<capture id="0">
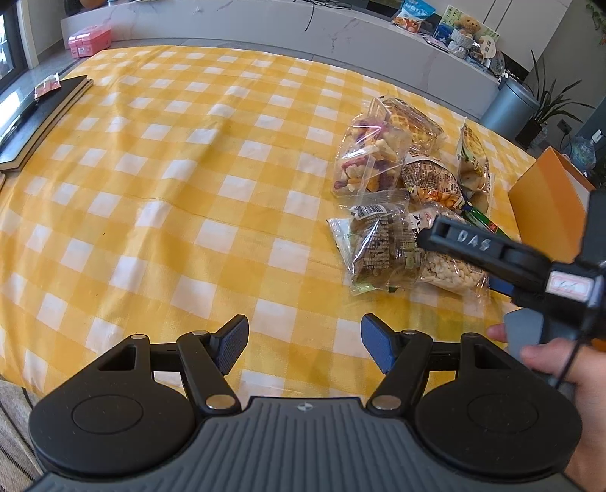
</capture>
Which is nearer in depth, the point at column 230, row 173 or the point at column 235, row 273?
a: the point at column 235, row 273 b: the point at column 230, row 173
a

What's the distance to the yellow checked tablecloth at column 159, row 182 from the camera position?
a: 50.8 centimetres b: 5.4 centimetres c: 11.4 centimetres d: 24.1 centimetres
d

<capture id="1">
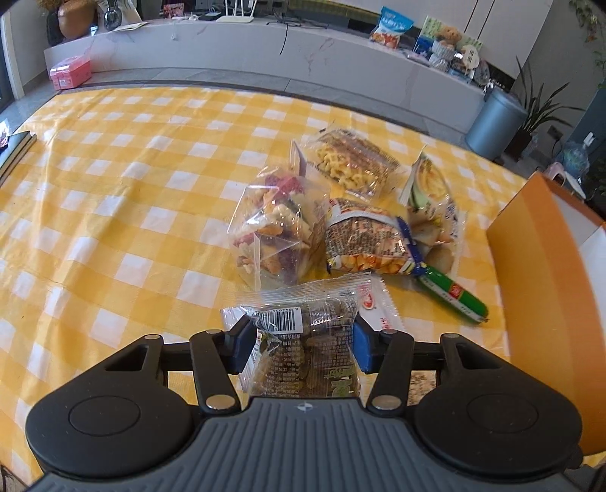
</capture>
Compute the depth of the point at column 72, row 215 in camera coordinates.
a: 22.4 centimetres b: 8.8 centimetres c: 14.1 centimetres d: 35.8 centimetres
a

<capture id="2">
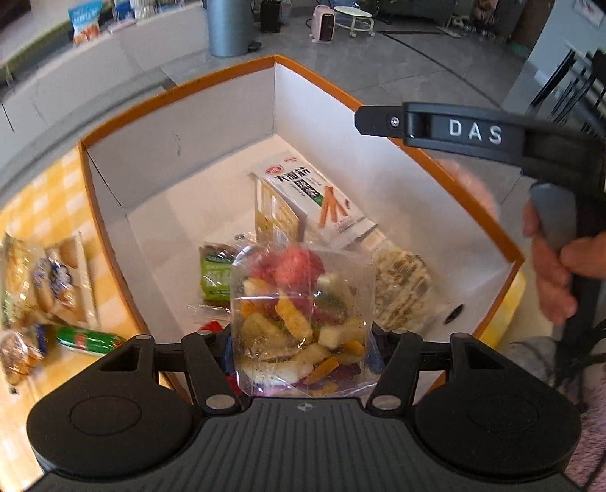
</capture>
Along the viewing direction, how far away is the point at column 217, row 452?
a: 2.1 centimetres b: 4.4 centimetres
b

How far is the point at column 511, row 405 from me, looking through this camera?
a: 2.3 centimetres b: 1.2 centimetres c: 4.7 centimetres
c

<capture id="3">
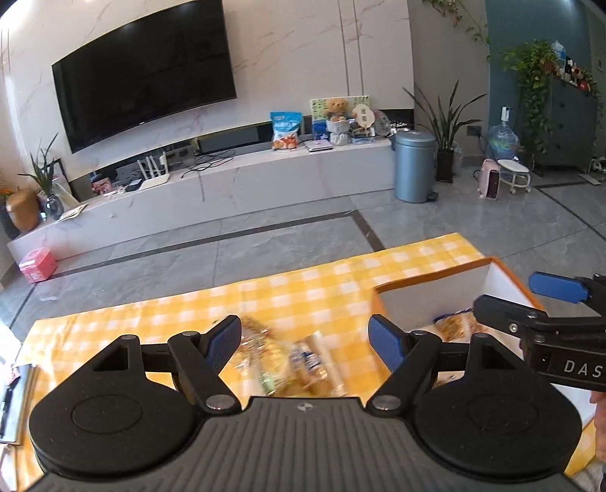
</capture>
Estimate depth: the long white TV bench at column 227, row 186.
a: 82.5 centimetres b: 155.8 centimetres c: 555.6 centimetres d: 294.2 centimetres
b

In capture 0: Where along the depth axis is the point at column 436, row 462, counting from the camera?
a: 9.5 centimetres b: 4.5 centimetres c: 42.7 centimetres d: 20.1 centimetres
b

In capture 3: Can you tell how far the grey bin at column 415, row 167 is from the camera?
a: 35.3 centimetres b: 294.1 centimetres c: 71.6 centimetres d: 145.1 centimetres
d

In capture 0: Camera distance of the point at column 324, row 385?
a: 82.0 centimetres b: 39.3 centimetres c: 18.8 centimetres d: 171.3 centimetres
c

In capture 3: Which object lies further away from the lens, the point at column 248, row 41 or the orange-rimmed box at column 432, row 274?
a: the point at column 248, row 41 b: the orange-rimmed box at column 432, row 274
a

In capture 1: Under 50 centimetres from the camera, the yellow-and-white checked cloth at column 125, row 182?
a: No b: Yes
b

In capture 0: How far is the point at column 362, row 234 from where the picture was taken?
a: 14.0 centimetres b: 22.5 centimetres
b

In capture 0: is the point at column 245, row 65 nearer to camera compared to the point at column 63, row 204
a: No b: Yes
a

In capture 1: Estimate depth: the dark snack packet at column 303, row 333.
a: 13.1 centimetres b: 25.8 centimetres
a

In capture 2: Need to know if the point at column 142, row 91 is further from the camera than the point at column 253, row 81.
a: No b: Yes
b

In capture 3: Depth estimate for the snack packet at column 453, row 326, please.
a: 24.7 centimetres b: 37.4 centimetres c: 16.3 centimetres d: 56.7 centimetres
b

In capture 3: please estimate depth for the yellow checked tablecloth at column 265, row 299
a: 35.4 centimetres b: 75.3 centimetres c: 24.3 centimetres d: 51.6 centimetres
d

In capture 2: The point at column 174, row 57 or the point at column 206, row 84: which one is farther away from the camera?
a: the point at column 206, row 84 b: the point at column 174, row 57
b

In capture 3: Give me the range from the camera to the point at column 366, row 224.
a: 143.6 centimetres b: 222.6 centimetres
a

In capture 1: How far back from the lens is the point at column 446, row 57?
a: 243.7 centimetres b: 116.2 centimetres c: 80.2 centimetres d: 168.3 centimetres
b

